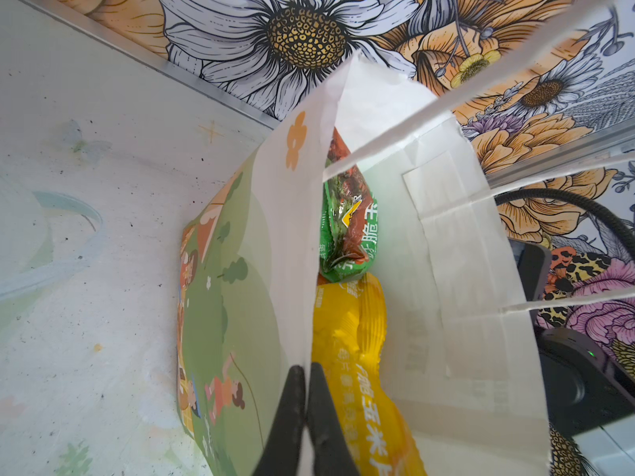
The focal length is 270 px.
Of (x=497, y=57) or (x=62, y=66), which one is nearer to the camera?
(x=62, y=66)

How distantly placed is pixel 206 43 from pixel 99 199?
23.4cm

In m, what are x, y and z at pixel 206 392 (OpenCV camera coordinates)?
(-0.072, 0.092, 0.171)

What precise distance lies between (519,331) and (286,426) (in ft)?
0.606

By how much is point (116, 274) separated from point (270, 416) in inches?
9.11

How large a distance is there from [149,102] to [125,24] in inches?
4.01

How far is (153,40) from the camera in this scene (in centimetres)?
33.6

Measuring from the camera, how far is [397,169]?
0.229 metres

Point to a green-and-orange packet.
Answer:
(347, 222)

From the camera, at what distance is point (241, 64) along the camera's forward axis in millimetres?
373

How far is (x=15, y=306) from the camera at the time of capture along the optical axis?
0.207 m

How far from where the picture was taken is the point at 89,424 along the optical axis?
22.1cm

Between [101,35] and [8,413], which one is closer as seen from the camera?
[8,413]

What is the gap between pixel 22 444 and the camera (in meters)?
0.195

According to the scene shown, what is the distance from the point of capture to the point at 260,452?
0.118 metres

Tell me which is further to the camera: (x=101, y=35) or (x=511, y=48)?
(x=511, y=48)

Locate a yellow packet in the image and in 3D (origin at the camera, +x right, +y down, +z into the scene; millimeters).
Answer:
(351, 350), at (16, 52, 136)

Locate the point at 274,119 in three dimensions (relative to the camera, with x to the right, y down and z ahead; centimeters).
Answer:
(-7.7, -19.8, 46.8)

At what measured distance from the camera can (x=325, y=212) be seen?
0.620 feet
